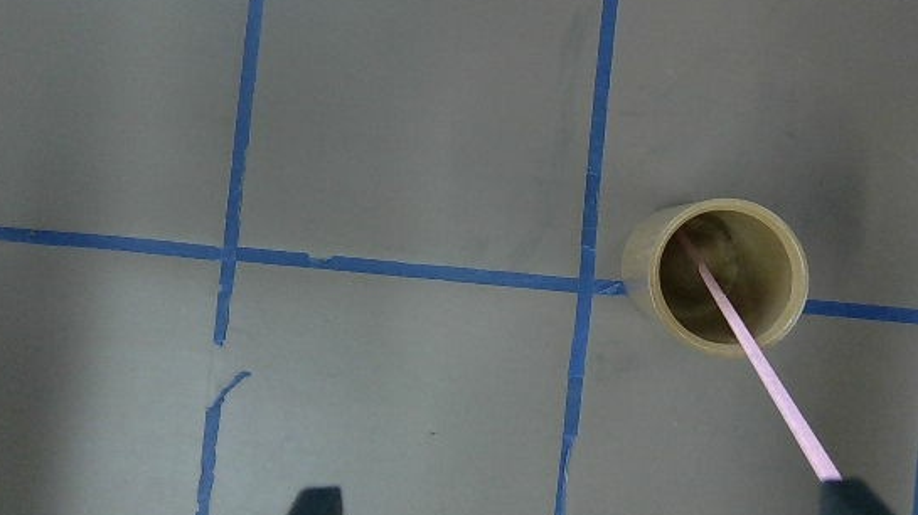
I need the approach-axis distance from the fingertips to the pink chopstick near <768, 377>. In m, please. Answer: It's 0.214 m.
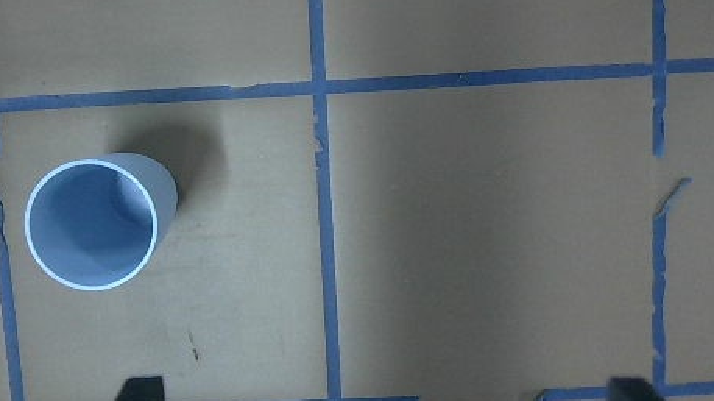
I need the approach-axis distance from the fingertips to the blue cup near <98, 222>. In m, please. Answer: It's 0.349 m.
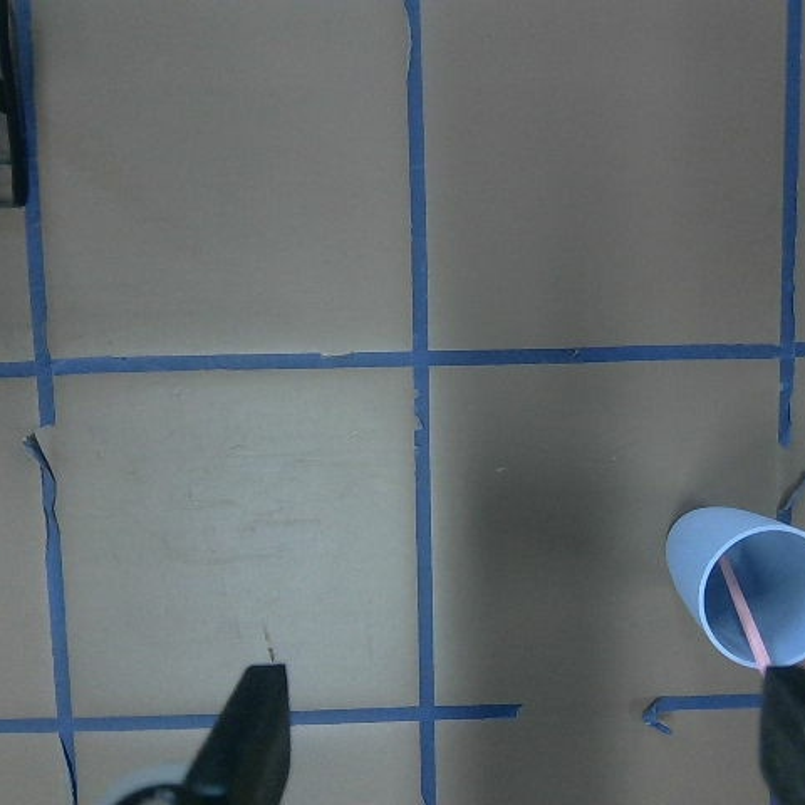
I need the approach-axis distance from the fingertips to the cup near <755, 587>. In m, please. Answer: It's 0.328 m.
